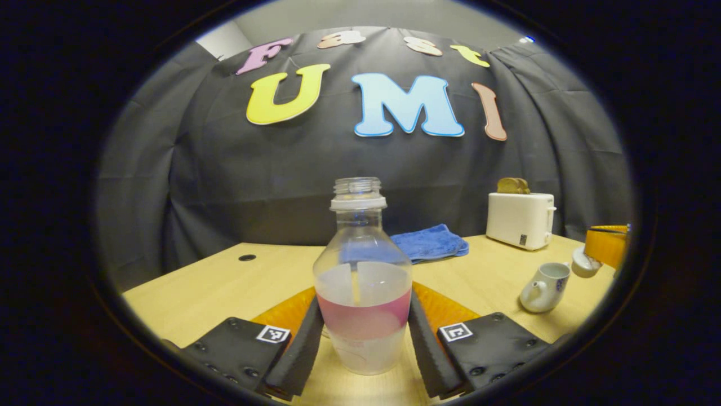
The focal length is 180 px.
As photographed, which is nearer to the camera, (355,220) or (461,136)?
(355,220)

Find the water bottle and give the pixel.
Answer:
(363, 281)

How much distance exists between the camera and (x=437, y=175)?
52.3 centimetres

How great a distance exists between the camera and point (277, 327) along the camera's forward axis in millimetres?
69

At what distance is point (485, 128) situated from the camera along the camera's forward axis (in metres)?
0.502

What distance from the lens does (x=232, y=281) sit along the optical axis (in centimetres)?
30.2

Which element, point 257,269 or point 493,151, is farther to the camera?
point 493,151

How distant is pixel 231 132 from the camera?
51.4cm

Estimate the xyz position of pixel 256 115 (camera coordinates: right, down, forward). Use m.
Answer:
(-0.396, -0.390, 0.509)

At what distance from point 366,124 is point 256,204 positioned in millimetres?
477

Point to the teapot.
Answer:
(543, 287)

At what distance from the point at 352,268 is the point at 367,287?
14 millimetres

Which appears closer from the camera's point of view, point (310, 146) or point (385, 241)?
point (385, 241)

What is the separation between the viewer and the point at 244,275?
0.341 m

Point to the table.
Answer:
(214, 287)

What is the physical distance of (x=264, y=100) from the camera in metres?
0.504

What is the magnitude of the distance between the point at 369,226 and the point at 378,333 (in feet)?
0.258

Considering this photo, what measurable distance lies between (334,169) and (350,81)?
1.252ft

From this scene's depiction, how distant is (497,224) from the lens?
1.490ft

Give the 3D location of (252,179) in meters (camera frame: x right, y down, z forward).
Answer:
(-0.380, -0.107, 0.538)
